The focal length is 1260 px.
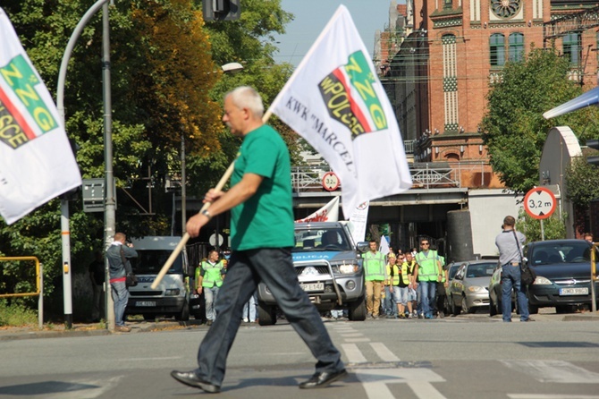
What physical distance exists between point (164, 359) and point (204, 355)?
424 cm

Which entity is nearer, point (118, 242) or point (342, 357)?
point (342, 357)

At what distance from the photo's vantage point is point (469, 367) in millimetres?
10070

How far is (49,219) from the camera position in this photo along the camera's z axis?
27500 millimetres

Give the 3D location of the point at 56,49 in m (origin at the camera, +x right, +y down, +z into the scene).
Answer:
(-5.34, -3.30, 27.80)

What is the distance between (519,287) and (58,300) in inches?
491

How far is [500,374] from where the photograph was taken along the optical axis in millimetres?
9438

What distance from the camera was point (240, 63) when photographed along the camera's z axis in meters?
51.5

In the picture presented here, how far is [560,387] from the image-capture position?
855 centimetres

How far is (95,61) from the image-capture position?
28.9 meters

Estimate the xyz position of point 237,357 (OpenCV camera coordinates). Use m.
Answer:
(-0.61, 1.54, 12.30)

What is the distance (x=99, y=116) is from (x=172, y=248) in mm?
7618

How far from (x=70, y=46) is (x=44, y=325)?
5545mm

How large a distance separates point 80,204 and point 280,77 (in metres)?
26.7

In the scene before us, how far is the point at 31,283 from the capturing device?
90.9 ft

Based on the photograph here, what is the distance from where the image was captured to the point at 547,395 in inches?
317

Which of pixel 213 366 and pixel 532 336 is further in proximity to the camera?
pixel 532 336

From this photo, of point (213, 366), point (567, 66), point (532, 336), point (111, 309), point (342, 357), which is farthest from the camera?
point (567, 66)

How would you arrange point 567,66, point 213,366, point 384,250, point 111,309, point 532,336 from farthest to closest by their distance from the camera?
point 567,66 > point 384,250 > point 111,309 > point 532,336 > point 213,366

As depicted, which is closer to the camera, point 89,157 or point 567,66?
point 89,157

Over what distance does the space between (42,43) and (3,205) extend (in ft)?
64.5

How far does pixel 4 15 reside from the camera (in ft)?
30.9

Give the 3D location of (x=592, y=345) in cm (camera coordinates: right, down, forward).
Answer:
(299, 149, 1290)
